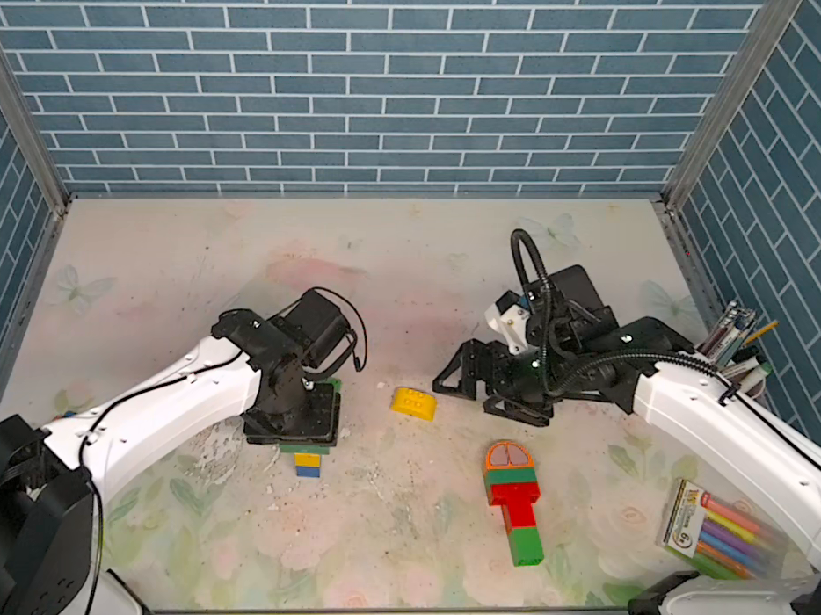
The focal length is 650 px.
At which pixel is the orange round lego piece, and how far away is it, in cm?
(502, 454), 88.3 cm
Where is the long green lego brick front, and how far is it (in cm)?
(504, 476), 87.7 cm
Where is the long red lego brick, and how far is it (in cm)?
(503, 493), 86.8 cm
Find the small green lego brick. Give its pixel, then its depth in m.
(526, 543), 0.830 m
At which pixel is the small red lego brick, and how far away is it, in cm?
(519, 508), 84.9 cm
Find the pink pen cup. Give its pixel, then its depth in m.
(726, 330), 0.852 m
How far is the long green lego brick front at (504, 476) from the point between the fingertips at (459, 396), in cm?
15.8
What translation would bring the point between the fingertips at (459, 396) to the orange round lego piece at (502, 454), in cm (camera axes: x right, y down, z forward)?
7.2, 9.6, 7.4
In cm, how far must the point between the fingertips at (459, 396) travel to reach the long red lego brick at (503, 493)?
16.9
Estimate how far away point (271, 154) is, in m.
1.197
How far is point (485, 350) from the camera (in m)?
0.735
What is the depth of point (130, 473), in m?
0.489
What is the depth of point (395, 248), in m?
1.163
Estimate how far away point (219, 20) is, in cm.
99.2
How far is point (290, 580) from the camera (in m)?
0.812
